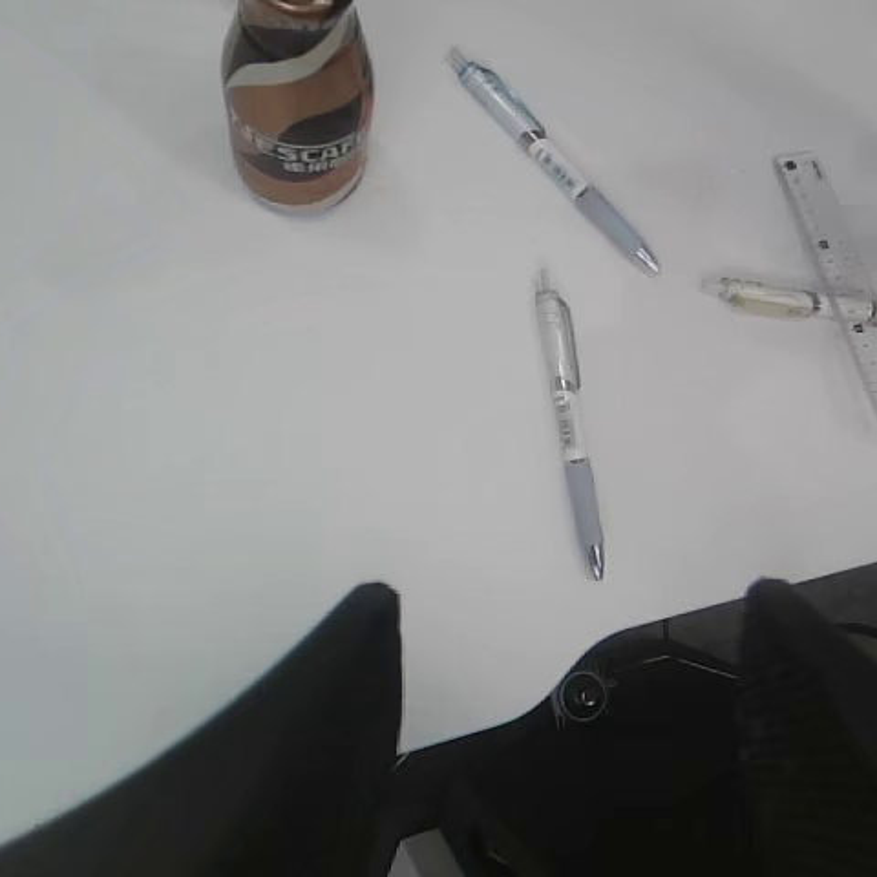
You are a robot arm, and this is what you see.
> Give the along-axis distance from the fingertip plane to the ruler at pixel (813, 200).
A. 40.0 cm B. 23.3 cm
A
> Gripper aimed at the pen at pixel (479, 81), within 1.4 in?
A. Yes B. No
B
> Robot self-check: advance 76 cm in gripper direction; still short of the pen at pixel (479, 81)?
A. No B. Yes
A
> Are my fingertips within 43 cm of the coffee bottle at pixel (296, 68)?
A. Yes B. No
A
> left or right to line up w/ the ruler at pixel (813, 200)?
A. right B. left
A
